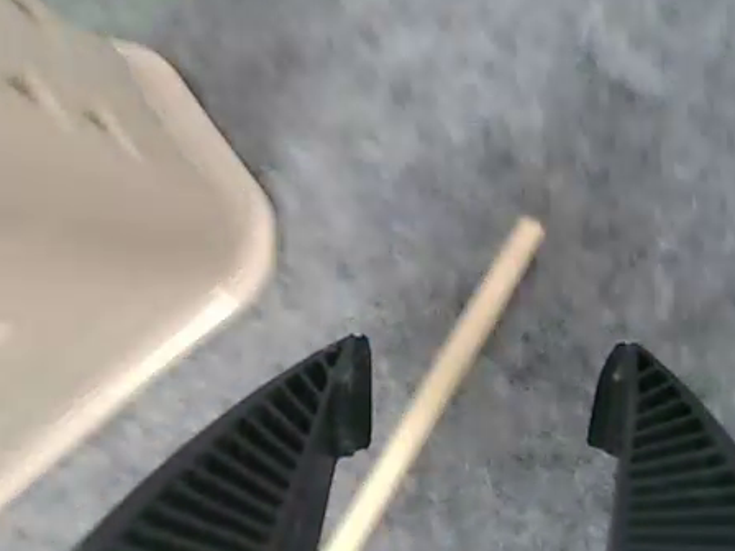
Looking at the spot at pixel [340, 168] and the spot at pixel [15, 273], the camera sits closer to the spot at pixel [15, 273].
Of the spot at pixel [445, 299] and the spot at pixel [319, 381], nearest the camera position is the spot at pixel [319, 381].
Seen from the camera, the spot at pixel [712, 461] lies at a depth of 3.7 in.
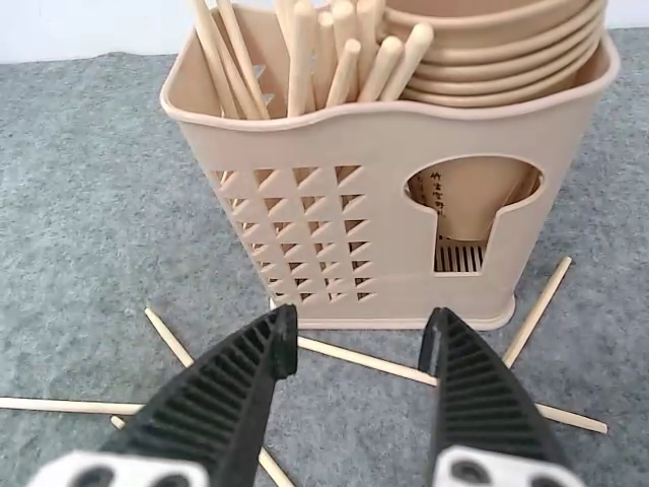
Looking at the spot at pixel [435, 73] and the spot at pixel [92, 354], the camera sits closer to the spot at pixel [435, 73].
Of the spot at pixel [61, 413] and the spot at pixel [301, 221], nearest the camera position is the spot at pixel [301, 221].
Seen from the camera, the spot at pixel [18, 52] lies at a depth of 20.2 in.
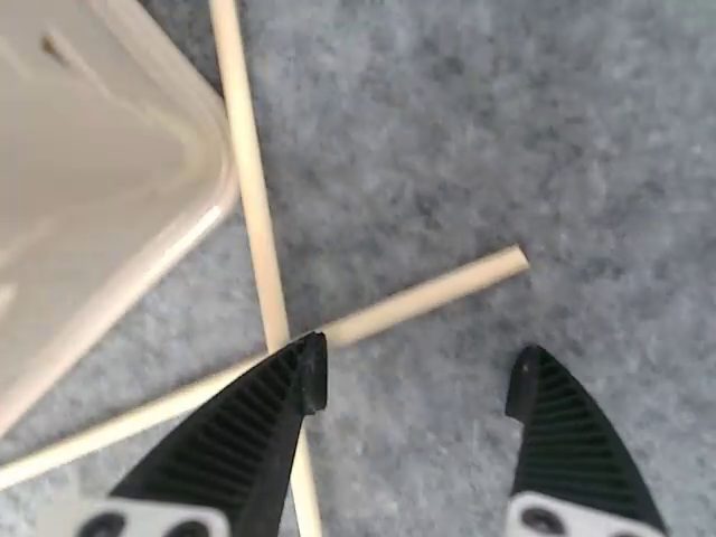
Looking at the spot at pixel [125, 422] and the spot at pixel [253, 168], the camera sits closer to the spot at pixel [253, 168].
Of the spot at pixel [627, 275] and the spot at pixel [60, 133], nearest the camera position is the spot at pixel [60, 133].
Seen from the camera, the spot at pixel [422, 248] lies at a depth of 4.7 in.
